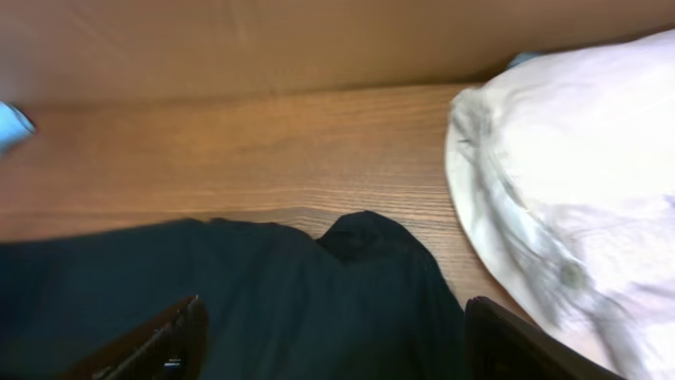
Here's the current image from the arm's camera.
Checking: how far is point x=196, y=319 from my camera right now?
~8.9 cm.
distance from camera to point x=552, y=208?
~24.4 cm.
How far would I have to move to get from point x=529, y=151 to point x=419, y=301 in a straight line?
~16.1 cm.
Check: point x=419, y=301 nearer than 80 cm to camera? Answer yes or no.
Yes.
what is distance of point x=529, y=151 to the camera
~26.6 cm.
